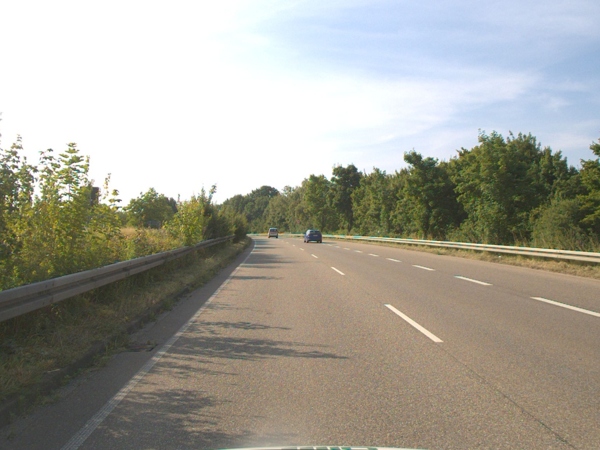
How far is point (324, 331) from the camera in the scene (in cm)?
917

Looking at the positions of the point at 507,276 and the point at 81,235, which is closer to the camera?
the point at 81,235

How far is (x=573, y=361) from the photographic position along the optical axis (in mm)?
7342

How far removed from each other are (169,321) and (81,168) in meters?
2.84

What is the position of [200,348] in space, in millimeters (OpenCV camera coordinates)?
(-1309, 1545, 7941)

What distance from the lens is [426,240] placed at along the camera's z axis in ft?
164

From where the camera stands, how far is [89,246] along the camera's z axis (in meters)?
9.91

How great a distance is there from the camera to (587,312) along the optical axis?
12130mm

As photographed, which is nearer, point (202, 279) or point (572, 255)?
point (202, 279)

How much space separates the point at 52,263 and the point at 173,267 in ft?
28.6

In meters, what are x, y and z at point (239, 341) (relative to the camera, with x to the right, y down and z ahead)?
(-0.84, 1.54, 8.45)

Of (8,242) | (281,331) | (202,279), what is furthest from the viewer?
(202,279)

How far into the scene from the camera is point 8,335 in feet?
23.0

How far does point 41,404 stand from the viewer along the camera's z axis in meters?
5.22

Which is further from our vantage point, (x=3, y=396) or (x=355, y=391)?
(x=355, y=391)

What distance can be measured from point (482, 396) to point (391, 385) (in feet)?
2.88

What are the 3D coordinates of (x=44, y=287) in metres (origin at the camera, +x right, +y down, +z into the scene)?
(-2.99, 0.70, 7.08)

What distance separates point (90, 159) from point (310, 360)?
5.03 meters

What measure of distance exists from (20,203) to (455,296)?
36.4 ft

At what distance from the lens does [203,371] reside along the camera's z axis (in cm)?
664

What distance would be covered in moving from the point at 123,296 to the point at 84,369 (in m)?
5.21

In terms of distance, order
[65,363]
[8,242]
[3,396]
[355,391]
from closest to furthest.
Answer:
[3,396] → [8,242] → [355,391] → [65,363]

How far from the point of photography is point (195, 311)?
11.5 m
